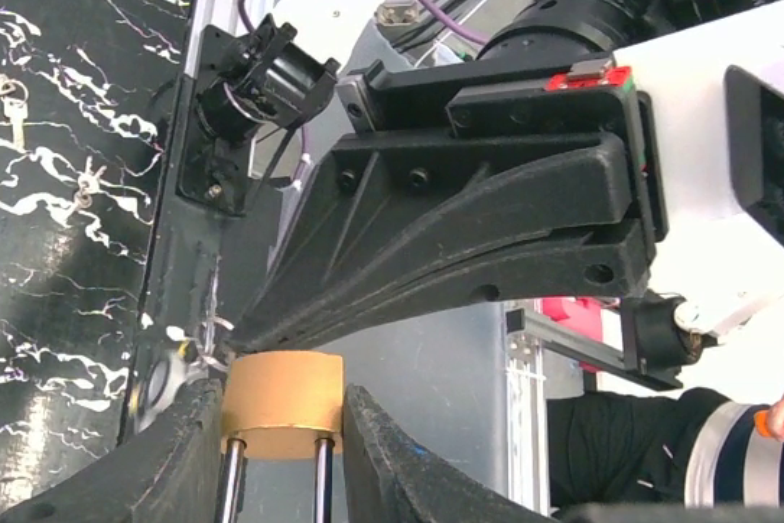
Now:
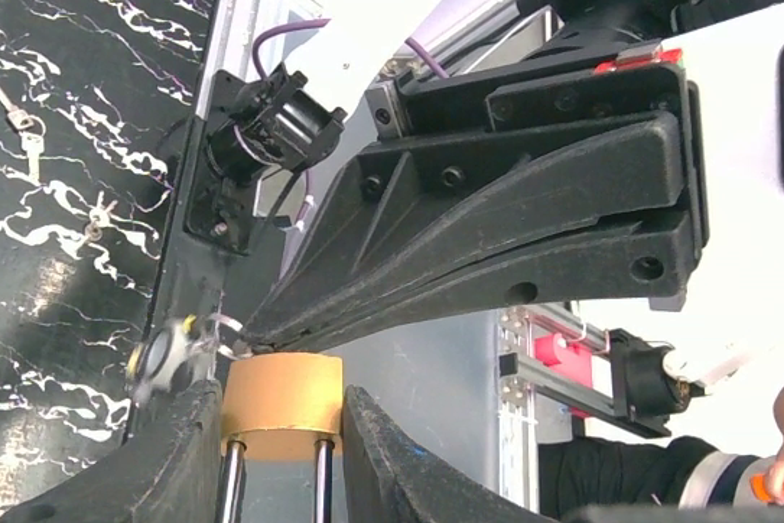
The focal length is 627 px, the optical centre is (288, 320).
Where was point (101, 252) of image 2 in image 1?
[92, 219]
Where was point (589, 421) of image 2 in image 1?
[600, 375]
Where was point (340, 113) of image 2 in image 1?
[332, 64]
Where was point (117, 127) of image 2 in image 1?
[103, 89]
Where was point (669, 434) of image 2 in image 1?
[680, 385]
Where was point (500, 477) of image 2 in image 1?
[508, 434]
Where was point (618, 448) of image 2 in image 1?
[629, 402]
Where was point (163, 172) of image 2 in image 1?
[153, 134]
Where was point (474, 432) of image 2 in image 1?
[481, 390]
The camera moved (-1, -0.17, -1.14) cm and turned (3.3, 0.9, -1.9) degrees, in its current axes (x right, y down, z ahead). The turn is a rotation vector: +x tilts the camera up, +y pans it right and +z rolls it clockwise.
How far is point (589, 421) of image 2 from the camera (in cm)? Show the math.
Same point in image 1: (600, 375)
Lens distortion: small
Without the rotation = (600, 375) rotated by (-3.3, -0.9, 1.9) degrees = (587, 421)
Shift in x = 587 - 589 = -2 px, too small to triangulate
Depth by eye ~ 116.0 cm
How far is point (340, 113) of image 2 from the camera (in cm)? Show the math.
Same point in image 1: (332, 64)
Lens distortion: small
Without the rotation = (332, 64) rotated by (-3.3, -0.9, 1.9) degrees = (329, 107)
Shift in x = 329 - 340 = -11 px
Pixels from centre = 329 - 288 = 41 px
Depth = (focal length * move right - pixels from centre * move ahead) / shift = (627 * (-1) - 41 * (-1.14)) / (-11) = (-627 - (-46.74)) / (-11) = -580.26 / (-11) = 52.8 cm
